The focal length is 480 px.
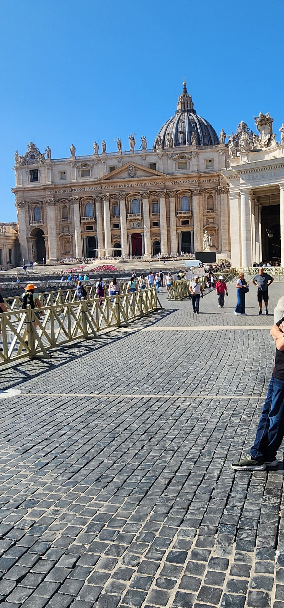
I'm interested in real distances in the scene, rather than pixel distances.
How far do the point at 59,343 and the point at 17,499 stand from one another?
8.66 meters

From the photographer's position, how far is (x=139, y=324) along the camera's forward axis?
1640 cm

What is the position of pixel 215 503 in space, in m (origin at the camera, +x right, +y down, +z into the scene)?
(0.58, 1.55, 3.68)

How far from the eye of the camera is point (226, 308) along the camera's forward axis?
20293mm

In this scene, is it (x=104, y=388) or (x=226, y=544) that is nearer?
(x=226, y=544)

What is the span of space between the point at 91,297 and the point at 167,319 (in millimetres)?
8740

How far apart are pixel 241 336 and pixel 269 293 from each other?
13.1 meters

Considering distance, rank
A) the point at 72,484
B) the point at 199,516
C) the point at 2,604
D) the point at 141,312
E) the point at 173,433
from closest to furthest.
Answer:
the point at 2,604 → the point at 199,516 → the point at 72,484 → the point at 173,433 → the point at 141,312

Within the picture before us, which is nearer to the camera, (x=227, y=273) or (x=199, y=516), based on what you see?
(x=199, y=516)

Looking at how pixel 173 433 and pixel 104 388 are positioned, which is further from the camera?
pixel 104 388

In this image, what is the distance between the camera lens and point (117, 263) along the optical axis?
204 feet

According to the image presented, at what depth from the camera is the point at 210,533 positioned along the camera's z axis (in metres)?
3.27

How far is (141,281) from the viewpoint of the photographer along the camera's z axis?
34.3 meters

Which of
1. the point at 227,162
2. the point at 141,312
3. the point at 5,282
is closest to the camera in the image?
the point at 141,312

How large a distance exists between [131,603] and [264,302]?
635 inches

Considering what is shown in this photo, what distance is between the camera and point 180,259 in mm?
61904

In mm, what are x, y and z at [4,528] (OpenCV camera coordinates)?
(-990, 1634, 3576)

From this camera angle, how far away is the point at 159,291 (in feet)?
117

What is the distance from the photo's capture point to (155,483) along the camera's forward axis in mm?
4113

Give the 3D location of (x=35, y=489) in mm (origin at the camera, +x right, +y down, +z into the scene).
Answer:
(-901, 1587, 4188)

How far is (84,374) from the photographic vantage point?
885cm

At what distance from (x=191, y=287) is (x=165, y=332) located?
5488 millimetres

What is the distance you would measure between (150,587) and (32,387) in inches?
223
